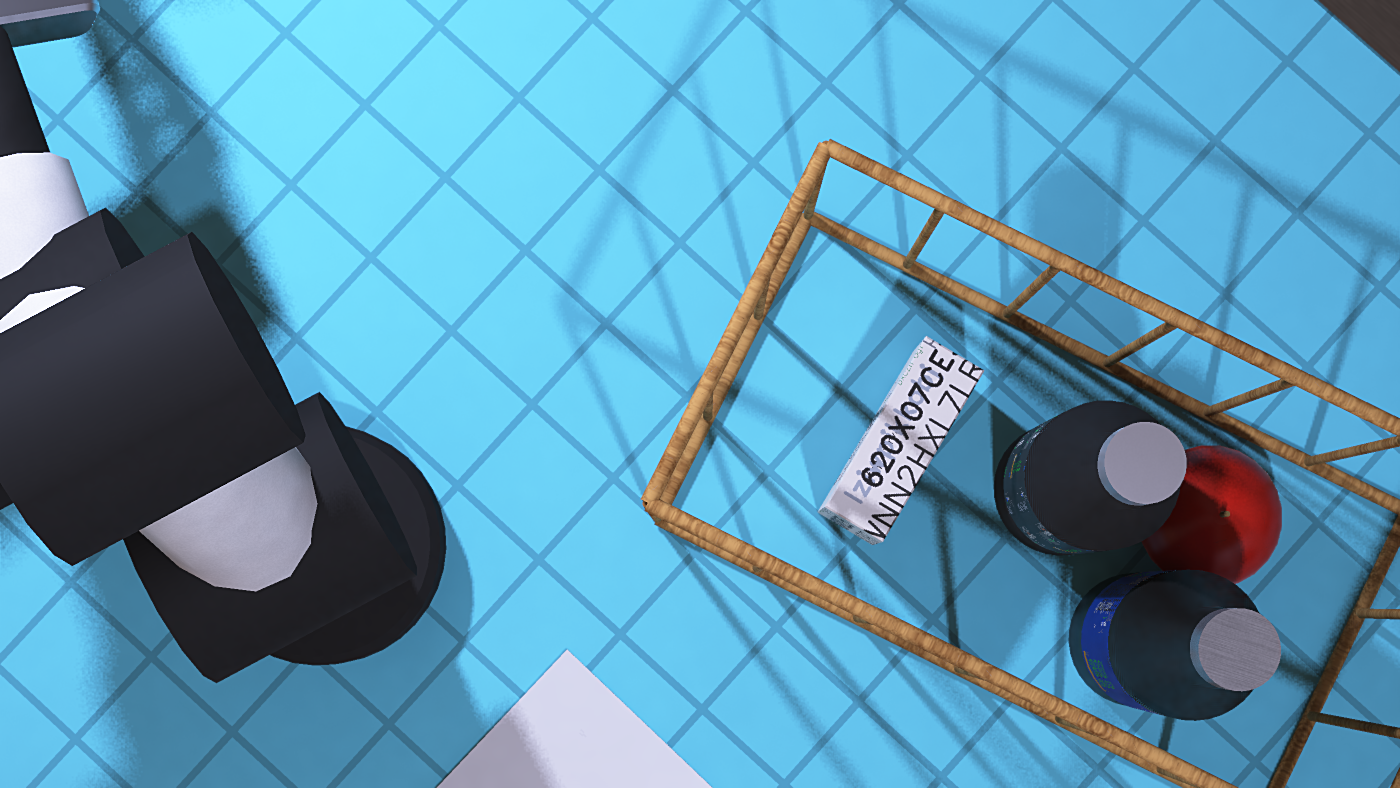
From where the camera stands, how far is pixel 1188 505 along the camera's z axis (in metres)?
1.121

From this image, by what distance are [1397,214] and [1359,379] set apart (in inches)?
3.07

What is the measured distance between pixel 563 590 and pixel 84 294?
0.365 meters

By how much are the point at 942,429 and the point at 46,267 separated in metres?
0.386

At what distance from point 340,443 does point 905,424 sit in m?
0.253

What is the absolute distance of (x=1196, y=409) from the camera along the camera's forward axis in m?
1.172

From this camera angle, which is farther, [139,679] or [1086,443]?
[139,679]

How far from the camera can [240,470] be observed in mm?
871

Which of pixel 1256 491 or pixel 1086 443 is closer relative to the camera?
pixel 1086 443

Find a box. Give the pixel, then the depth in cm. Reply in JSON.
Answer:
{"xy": [901, 441], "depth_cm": 110.7}

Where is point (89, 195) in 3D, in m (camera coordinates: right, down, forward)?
(-0.280, -0.091, 1.189)

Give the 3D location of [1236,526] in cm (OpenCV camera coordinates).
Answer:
(23.1, 5.7, 111.8)

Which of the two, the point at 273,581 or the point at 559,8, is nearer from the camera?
the point at 273,581

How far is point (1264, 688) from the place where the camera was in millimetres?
1170

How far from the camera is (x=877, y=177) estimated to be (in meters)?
0.996

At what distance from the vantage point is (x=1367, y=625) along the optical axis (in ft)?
3.844

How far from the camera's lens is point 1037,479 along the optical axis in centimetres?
103.5

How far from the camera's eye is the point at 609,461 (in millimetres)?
1178
